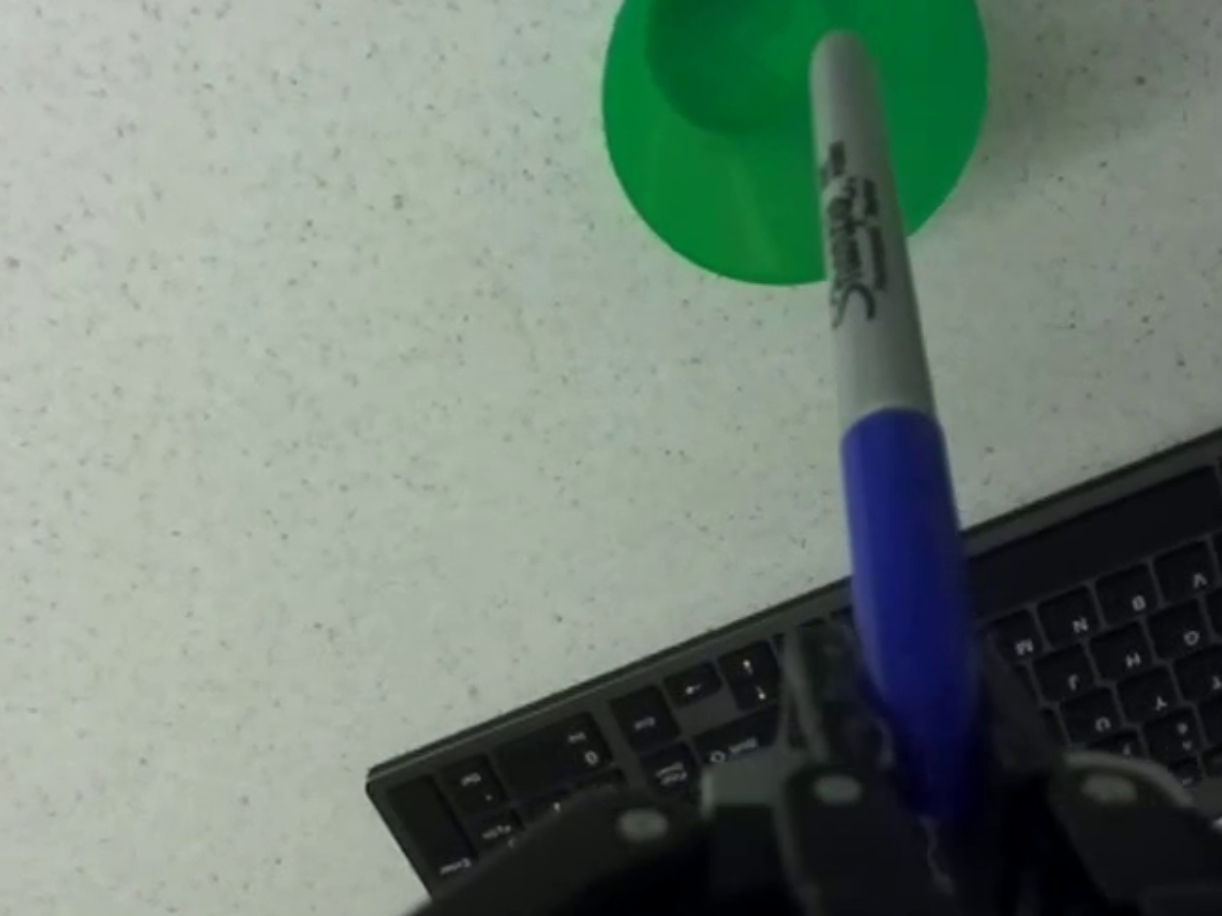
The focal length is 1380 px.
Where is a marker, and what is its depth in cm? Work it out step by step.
Location: (898, 470)
Endpoints: (844, 434), (935, 422)
Apparent span = √((935 − 844)² + (434 − 422)²) = 92 px
Actual span ≈ 1.1 cm
Distance from the camera = focal length × actual span ÷ apparent span = 1380 × 1.1 ÷ 92 = 16.5 cm
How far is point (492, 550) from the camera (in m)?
0.41
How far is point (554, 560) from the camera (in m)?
0.41
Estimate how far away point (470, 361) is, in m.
0.38
